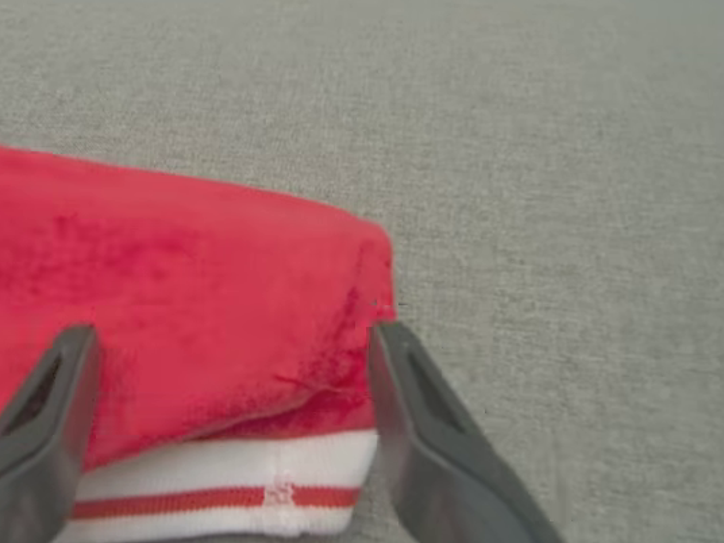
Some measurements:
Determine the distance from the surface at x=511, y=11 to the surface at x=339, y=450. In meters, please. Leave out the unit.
0.203
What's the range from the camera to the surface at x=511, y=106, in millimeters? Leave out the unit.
219
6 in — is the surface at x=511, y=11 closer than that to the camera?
no
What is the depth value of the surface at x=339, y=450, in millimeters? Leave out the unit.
121
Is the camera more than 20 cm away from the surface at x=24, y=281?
no
